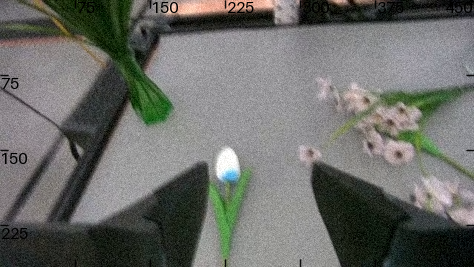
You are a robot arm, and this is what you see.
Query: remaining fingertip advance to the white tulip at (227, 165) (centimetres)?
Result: 19
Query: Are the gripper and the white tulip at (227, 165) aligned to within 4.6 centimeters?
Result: No.
